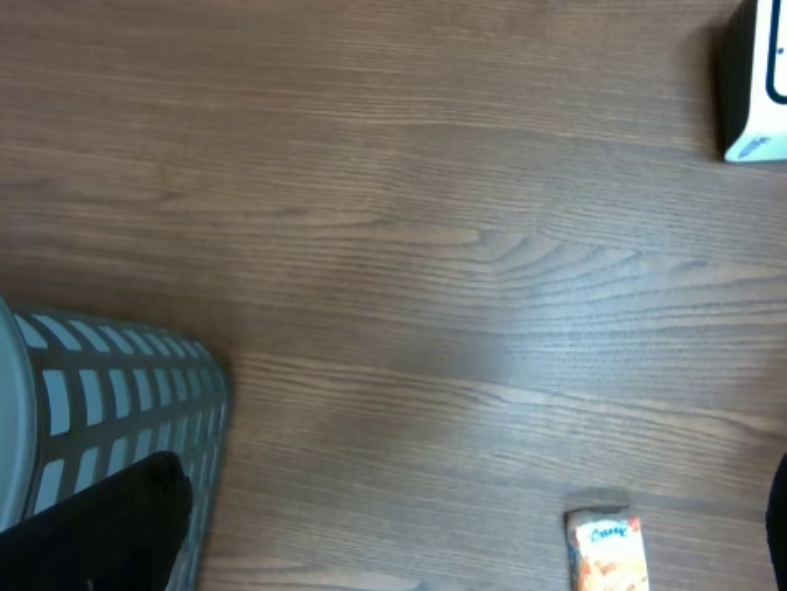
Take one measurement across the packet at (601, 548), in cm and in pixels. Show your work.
Actual size ~ 5.5 cm
Edge pixels: (568, 552), (641, 544)
Size in pixels = sqrt((641 - 568)**2 + (552 - 544)**2) = 73 px
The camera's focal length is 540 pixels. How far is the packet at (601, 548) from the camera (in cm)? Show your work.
Depth = focal length * actual size / size in pixels = 540 * 5.5 / 73 = 40.7 cm
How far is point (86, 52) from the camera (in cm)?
46.6
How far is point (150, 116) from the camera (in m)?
0.460
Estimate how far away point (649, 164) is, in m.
0.446
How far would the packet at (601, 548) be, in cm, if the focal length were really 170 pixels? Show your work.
Depth = focal length * actual size / size in pixels = 170 * 5.5 / 73 = 12.8 cm
